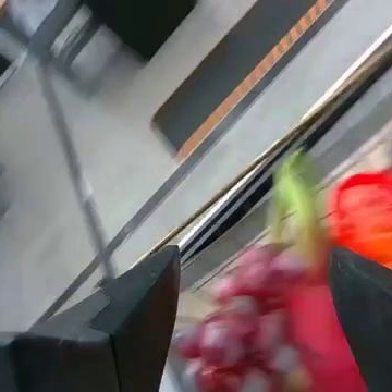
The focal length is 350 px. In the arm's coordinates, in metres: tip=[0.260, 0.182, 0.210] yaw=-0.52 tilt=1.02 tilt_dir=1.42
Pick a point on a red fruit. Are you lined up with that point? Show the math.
Red fruit: pixel (384, 228)
Going straight down, the gripper lands at: (381, 354)
Gap right in the image ≈ 0.032 m
Gap up in the image ≈ 0.040 m
Image right, in the arm's axes = (cos(yaw), sin(yaw)) = (cos(-0.52), sin(-0.52)) = (0.868, -0.497)
Image up, in the arm's axes = (-sin(yaw), cos(yaw)) = (0.497, 0.868)
Move = gap right × image right + gap up × image up = 0.032 × (0.868, -0.497) + 0.040 × (0.497, 0.868) = (0.048, 0.019) m
New position = tip + move = (0.260, 0.182) + (0.048, 0.019) = (0.308, 0.201) m
Length of the move = √(0.048² + 0.019²) = 0.052 m
Lined up (within 0.02 m)? 0.052 ≥ 0.02, so no
